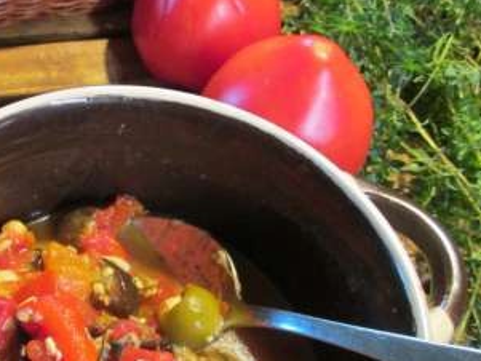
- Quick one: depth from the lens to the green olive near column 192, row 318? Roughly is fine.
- 0.41m
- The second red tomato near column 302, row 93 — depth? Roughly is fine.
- 0.51m
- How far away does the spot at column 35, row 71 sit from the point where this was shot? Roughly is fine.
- 0.60m
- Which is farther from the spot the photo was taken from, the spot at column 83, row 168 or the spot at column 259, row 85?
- the spot at column 259, row 85
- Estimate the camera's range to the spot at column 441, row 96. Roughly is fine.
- 0.55m
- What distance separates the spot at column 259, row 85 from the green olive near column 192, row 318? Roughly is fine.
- 0.14m
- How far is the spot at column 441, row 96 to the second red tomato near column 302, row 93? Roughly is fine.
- 0.08m
